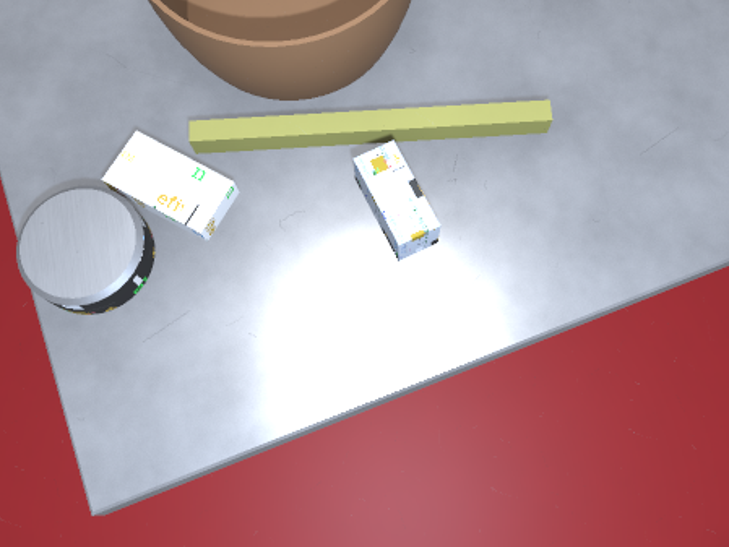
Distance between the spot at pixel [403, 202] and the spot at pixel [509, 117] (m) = 0.107 m
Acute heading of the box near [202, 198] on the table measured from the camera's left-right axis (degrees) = 29°
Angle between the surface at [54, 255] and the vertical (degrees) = 90°
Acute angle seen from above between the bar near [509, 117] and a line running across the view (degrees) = 3°
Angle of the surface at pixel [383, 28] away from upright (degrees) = 7°
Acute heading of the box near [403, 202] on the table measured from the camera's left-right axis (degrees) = 64°
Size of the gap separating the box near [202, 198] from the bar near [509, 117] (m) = 0.011 m
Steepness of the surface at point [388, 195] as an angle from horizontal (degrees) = 0°
